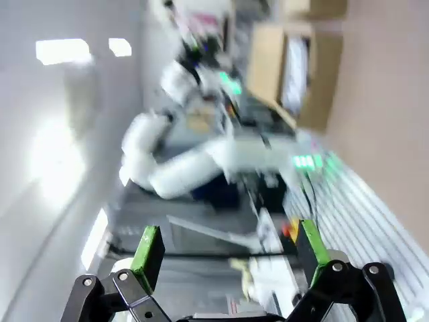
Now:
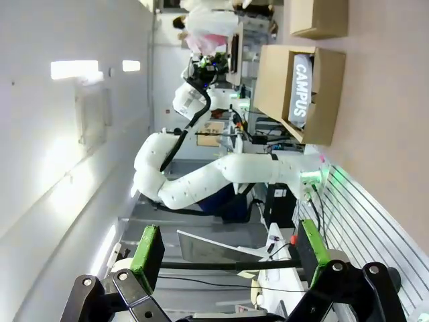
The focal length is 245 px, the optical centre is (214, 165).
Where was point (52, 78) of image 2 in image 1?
[41, 63]
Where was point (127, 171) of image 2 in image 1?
[116, 156]
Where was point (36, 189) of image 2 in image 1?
[26, 176]
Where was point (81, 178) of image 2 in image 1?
[70, 164]
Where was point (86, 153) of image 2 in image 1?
[75, 138]
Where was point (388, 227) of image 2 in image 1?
[383, 219]
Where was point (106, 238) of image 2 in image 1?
[98, 227]
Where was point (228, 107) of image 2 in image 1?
[218, 89]
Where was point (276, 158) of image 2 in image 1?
[268, 144]
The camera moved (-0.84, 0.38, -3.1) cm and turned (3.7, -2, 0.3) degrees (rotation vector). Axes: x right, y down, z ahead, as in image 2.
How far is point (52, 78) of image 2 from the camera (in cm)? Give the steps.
Match in image 1: (41, 63)
Lens distortion: too large to triangulate
Depth by eye: about 187.1 cm
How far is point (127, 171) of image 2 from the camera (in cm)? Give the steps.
Match in image 1: (116, 156)
Lens distortion: too large to triangulate
Depth by eye: about 394.9 cm
